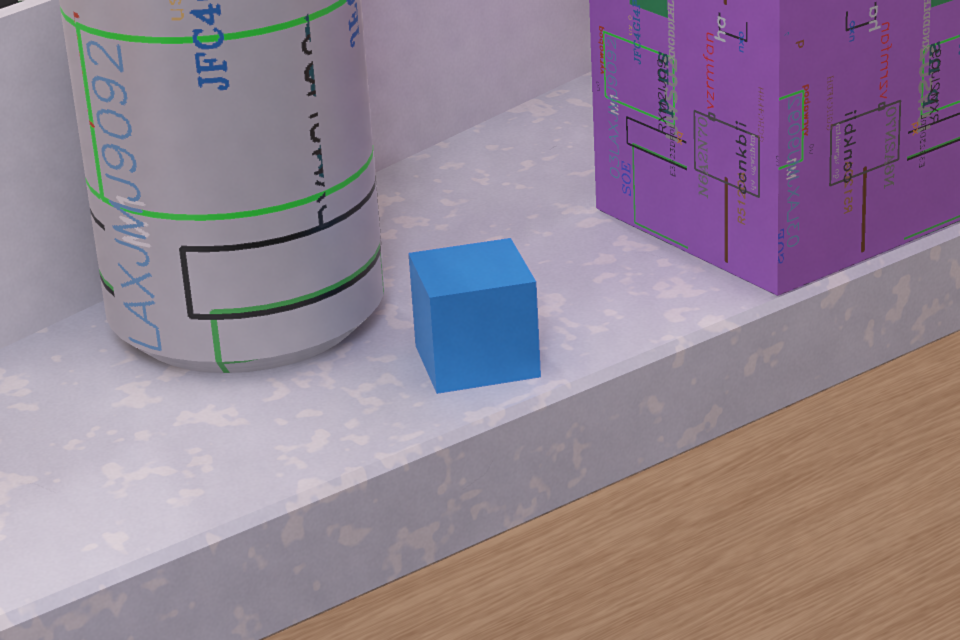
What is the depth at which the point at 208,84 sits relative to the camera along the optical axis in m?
0.45

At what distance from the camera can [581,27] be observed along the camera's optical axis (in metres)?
0.63

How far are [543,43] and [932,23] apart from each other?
0.474ft

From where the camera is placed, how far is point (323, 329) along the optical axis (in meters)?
0.48

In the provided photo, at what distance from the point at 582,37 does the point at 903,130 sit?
145 mm

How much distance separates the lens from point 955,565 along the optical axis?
1.94 m

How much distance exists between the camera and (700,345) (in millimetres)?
490

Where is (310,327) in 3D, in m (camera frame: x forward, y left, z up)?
(0.479, 0.037, -0.002)

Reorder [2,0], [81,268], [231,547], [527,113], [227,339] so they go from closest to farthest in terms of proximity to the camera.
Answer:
[231,547] → [227,339] → [81,268] → [2,0] → [527,113]

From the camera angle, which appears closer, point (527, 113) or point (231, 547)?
point (231, 547)

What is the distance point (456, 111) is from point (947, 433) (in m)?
1.62

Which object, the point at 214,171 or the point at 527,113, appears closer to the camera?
the point at 214,171

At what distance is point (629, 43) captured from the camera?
20.38 inches

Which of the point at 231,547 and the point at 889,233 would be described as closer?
the point at 231,547

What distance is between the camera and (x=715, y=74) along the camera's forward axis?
1.625 ft

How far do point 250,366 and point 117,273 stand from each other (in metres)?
0.04

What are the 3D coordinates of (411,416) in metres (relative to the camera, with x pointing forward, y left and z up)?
(0.463, 0.014, -0.020)

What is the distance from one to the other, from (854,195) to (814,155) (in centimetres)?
1.9

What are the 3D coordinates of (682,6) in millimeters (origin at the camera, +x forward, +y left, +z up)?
(497, -46, 71)

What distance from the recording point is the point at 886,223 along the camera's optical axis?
516mm

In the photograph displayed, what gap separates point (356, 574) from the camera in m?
0.45

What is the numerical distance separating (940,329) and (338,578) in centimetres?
17.5

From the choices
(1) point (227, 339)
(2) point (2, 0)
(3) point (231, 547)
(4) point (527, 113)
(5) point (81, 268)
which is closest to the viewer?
(3) point (231, 547)
